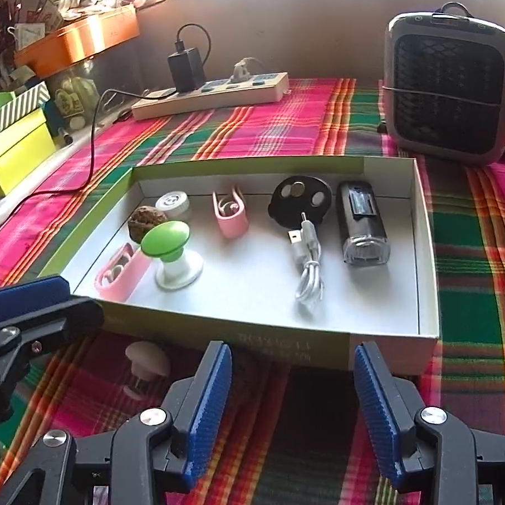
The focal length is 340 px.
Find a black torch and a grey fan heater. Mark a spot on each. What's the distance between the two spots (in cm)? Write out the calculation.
Black torch: at (362, 225), depth ≈ 19.8 cm
Grey fan heater: at (451, 97), depth ≈ 23.5 cm
Offset in the image plane ≈ 14.5 cm
Depth offset = 23.5 - 19.8 = 3.7 cm
Distance = √(offset in the image plane² + depth offset²) = √(14.5² + 3.7²) = 15.0 cm
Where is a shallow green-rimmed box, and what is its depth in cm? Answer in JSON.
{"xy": [426, 248], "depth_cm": 17.1}
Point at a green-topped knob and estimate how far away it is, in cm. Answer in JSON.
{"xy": [167, 242], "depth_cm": 19.7}
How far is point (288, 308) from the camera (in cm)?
19.1
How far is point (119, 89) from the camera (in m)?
0.59
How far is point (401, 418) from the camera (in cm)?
7.6
